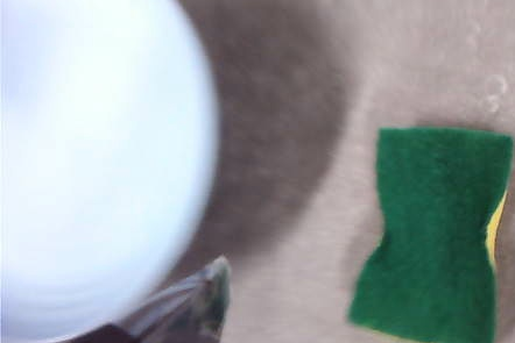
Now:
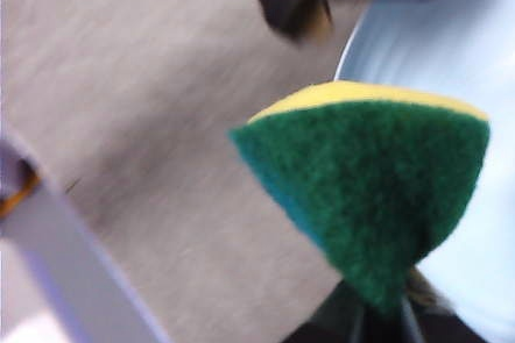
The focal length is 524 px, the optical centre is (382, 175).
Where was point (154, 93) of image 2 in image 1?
out of view
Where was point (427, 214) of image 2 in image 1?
moved
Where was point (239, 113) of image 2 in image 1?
out of view
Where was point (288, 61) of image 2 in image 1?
out of view
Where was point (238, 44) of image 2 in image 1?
out of view
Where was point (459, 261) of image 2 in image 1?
[117, 256]
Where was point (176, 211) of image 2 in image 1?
out of view
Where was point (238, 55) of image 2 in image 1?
out of view
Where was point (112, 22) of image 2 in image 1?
out of view
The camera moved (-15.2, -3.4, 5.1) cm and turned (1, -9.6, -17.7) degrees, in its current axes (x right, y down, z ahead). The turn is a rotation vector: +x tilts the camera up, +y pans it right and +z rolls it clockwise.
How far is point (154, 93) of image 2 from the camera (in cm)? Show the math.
In image 1: out of view, so can't triangulate
Estimated depth: about 41.0 cm
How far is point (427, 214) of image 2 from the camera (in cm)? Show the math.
In image 1: it moved, so can't triangulate
Estimated depth: about 10.4 cm
